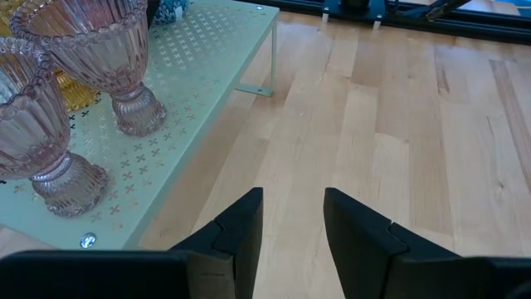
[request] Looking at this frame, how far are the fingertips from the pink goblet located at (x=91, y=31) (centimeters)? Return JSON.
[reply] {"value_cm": 13.2}
